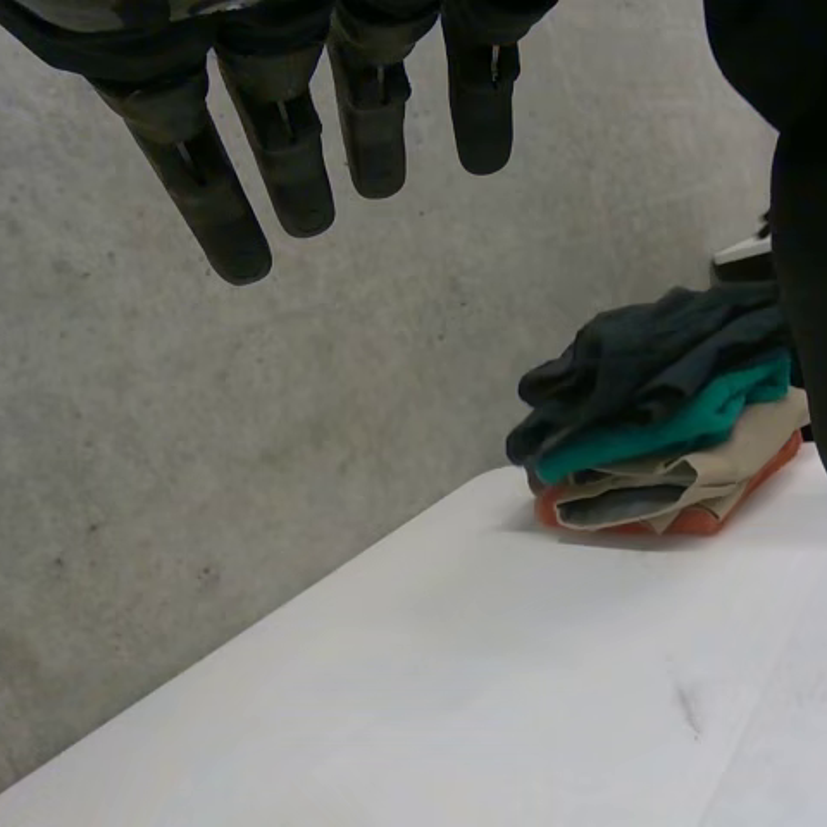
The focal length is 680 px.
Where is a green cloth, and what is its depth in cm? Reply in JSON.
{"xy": [705, 421], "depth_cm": 55.8}
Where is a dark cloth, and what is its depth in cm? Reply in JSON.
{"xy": [641, 360], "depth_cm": 58.2}
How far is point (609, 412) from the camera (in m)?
0.588
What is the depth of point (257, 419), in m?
0.751
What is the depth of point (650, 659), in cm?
44.5
